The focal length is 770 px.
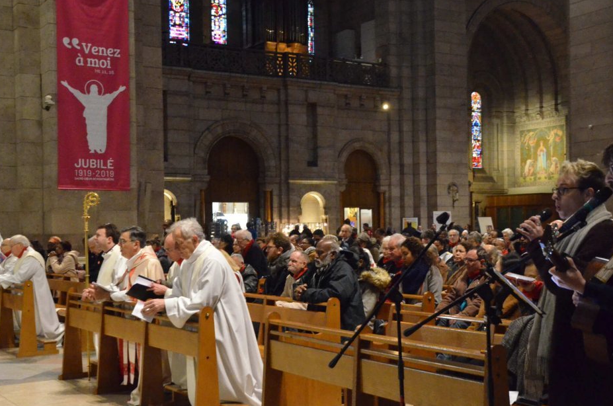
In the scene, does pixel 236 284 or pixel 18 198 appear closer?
pixel 236 284

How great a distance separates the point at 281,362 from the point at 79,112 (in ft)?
25.9

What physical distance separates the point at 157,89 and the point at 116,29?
486 cm

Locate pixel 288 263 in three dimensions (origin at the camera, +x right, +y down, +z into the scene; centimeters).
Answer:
(-19, 65, 832)

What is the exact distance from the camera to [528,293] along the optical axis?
14.2 feet

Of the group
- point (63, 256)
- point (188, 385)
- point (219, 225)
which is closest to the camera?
point (188, 385)

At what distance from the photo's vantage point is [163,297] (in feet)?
22.5

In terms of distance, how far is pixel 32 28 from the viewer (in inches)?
513

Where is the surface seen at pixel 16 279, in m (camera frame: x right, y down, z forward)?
(-3.76, 0.99, 10.11)

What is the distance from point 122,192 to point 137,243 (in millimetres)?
4638

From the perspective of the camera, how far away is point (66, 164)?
470 inches

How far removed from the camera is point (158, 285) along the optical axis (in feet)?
21.6

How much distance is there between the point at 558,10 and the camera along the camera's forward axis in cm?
2975

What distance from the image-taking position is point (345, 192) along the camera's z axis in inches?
996

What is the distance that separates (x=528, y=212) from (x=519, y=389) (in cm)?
2444

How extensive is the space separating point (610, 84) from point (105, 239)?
1080cm

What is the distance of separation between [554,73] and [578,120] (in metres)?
16.1

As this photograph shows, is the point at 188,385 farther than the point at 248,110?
No

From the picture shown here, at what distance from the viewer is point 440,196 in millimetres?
24513

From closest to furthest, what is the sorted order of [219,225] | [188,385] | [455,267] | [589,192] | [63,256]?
[589,192] < [188,385] < [455,267] < [63,256] < [219,225]

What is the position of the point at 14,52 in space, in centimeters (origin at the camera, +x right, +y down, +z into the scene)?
(-491, -253, 1314)

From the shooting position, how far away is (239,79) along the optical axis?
22982 mm

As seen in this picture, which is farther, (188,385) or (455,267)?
(455,267)
